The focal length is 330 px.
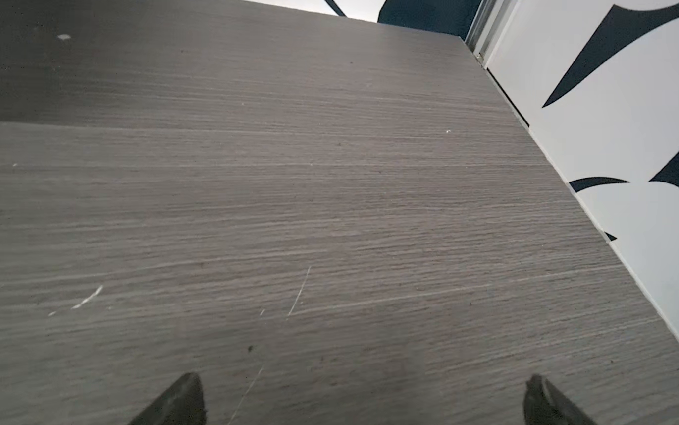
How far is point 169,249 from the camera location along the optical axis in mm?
181

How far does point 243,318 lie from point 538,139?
0.389 metres

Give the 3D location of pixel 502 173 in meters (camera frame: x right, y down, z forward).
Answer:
(0.139, -0.031, 0.266)

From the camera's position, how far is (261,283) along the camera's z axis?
176 mm

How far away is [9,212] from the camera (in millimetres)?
181

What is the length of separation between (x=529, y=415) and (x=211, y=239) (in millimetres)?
160

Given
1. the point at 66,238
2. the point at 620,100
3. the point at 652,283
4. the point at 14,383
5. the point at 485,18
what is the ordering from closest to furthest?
1. the point at 14,383
2. the point at 66,238
3. the point at 652,283
4. the point at 620,100
5. the point at 485,18

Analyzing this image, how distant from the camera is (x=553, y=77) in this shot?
368 millimetres

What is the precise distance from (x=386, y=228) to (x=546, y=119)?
0.985 feet

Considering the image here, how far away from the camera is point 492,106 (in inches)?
12.72

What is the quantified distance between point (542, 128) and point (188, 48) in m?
0.388

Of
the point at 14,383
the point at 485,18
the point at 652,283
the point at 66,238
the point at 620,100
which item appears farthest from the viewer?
the point at 485,18

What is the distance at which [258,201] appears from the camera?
20.7 cm

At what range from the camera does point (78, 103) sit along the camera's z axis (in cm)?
23.2

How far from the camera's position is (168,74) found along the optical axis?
26.7 cm

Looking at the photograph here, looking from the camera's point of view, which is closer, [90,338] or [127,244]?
[90,338]

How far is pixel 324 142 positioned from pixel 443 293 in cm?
13.2

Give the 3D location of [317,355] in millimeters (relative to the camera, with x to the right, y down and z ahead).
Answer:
(-9, 62, 160)

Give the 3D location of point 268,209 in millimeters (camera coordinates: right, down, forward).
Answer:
(-41, -2, 204)

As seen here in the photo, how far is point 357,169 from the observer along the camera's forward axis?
23.8 cm

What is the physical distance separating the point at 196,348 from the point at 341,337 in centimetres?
6.3

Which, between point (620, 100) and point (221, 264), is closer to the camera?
point (221, 264)

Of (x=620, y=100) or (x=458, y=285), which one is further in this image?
(x=620, y=100)
